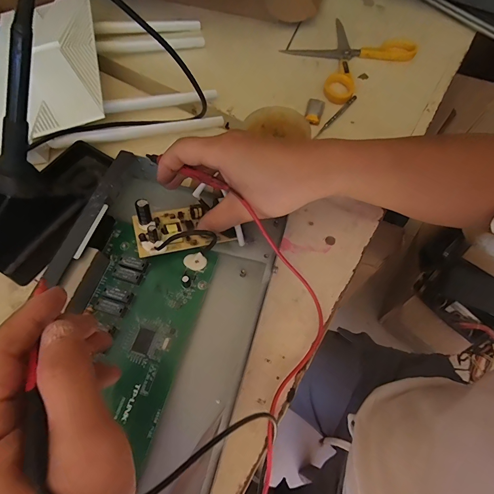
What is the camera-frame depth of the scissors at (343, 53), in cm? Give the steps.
Edge pixels: (329, 101), (416, 44)
True span across the line of sight ≈ 15.2 cm
Span in the image = √((416 − 329)² + (101 − 44)²) = 104 px
Focal length ≈ 320 px
Distance = focal length × true span / span in the image = 320 × 15.2 / 104 = 46.8 cm
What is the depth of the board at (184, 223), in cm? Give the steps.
Edge pixels: (137, 250), (234, 232)
True span across the line of sight ≈ 9.2 cm
Span in the image = √((234 − 137)² + (250 − 232)²) = 99 px
Distance = focal length × true span / span in the image = 320 × 9.2 / 99 = 29.7 cm
